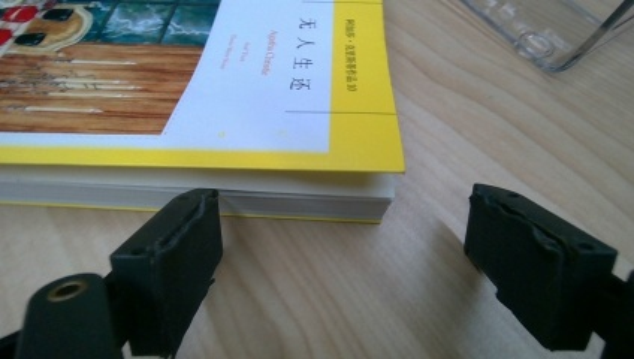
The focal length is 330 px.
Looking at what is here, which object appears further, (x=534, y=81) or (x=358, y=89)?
(x=534, y=81)

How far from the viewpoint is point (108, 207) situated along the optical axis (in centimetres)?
12.5

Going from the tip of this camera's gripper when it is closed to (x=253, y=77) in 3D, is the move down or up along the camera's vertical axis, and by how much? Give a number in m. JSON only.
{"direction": "up", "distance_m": 0.048}

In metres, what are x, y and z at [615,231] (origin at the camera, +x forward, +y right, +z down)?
(0.119, 0.110, 0.019)

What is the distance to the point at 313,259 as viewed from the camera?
115 mm

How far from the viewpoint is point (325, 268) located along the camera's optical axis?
0.11 m

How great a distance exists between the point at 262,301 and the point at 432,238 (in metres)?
0.06

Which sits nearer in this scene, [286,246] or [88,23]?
[286,246]

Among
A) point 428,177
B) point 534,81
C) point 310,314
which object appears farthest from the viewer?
point 534,81

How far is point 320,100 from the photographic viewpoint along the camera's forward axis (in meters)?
0.12

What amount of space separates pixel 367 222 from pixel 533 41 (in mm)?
135

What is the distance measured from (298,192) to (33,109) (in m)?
0.11

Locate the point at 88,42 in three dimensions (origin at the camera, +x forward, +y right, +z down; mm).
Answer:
(149, -105, -63)

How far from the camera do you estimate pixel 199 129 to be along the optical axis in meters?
0.12

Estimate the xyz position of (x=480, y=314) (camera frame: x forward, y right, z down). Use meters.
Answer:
(0.106, 0.054, 0.044)

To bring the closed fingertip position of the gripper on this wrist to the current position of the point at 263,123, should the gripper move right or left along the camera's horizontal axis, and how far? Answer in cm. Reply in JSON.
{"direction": "left", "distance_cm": 2.7}

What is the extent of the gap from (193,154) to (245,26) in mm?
79

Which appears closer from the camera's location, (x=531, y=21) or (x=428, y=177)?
(x=428, y=177)

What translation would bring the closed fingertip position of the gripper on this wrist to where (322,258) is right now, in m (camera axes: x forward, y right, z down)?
(0.003, -0.007, 0.021)

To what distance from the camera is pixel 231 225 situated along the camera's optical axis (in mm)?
110

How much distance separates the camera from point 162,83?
0.433 feet

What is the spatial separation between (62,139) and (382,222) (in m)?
0.12

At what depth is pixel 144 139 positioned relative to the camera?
0.371ft

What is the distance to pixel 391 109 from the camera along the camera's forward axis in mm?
115

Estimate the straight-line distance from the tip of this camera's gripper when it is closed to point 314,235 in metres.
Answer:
0.02

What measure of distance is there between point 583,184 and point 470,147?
45 mm

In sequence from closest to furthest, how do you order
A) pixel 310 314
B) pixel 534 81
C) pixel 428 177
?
pixel 310 314
pixel 428 177
pixel 534 81
